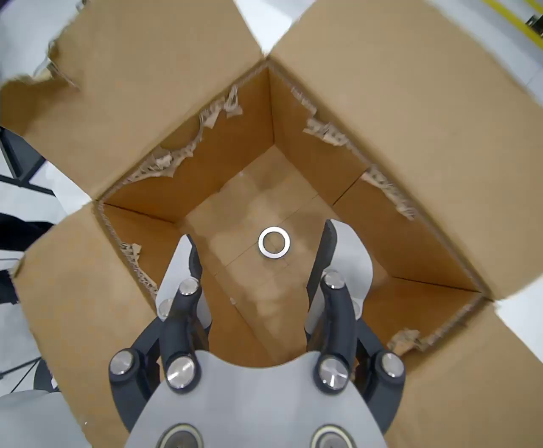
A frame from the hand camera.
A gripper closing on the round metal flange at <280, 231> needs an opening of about 5.1 cm.
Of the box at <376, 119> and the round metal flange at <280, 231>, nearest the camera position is the box.
